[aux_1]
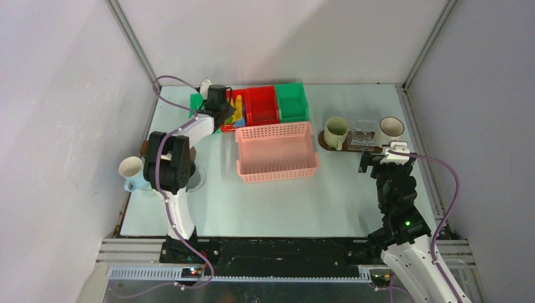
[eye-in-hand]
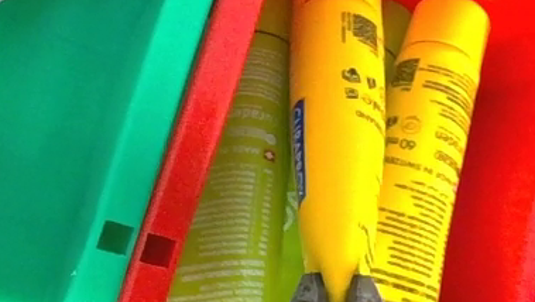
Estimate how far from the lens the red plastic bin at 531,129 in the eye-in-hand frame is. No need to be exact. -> Approximately 8 in.
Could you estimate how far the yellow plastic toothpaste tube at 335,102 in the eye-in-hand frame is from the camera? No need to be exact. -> Estimated at 6 in.
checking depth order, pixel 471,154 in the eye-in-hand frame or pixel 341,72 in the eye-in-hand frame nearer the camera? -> It looks like pixel 341,72 in the eye-in-hand frame is nearer.
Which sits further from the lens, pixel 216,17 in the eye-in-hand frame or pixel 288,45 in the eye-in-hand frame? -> It's pixel 288,45 in the eye-in-hand frame.
